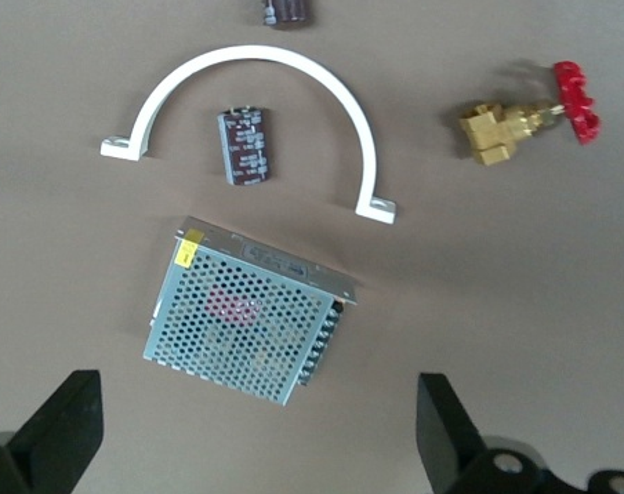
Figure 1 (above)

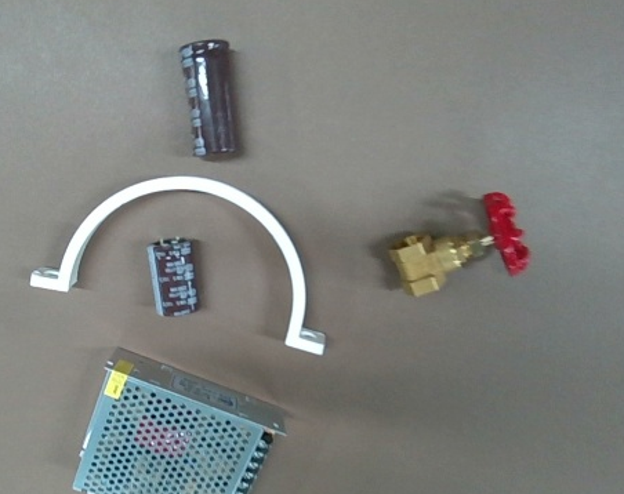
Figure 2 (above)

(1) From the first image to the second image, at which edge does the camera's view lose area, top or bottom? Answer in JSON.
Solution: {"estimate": "bottom"}
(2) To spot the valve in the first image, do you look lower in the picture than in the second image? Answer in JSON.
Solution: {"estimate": "no"}
